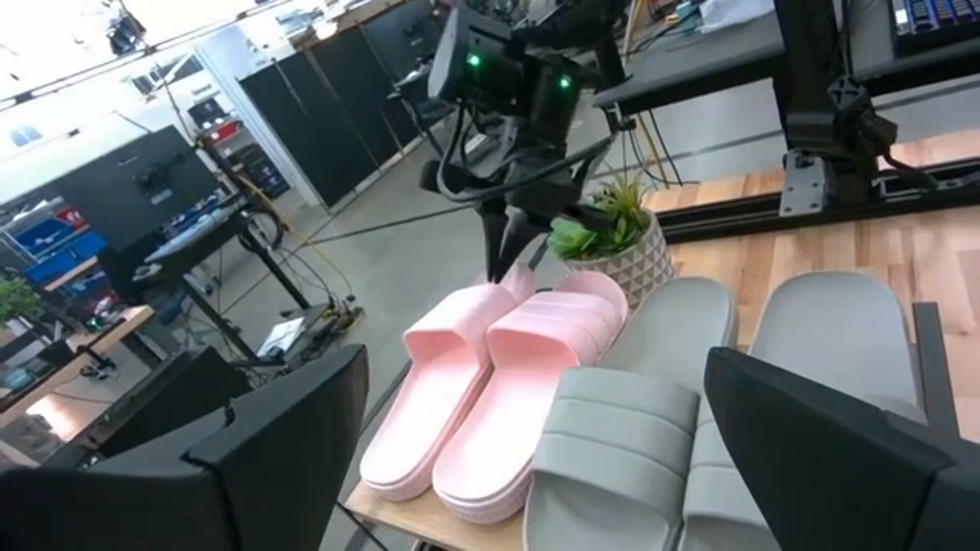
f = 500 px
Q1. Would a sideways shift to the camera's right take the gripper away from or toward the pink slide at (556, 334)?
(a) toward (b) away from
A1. a

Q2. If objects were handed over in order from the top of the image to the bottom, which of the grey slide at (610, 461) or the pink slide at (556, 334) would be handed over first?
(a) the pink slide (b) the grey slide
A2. a

